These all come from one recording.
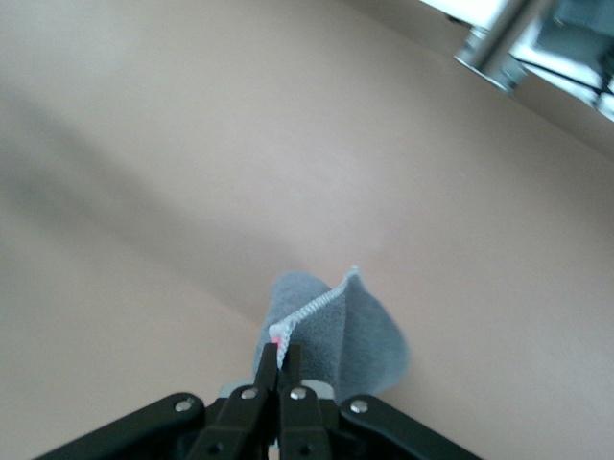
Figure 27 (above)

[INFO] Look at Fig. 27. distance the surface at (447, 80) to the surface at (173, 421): 50.5 cm.
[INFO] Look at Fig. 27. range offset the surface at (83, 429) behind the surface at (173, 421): 37.9 cm.
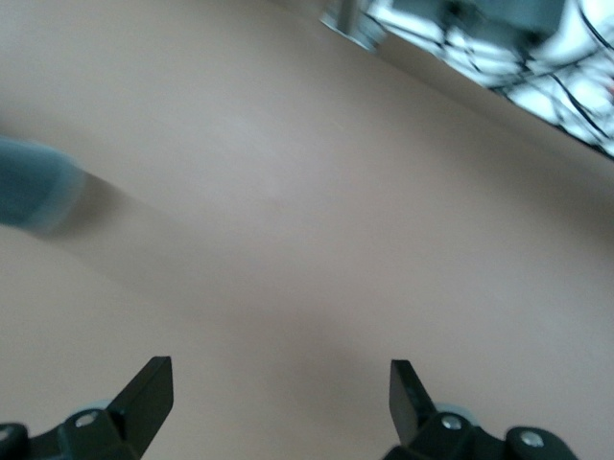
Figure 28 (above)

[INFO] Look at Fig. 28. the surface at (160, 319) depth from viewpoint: 54.1 cm.
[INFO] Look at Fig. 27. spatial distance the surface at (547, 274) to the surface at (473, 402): 17.8 cm.
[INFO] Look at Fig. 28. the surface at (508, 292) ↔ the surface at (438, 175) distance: 20.1 cm.
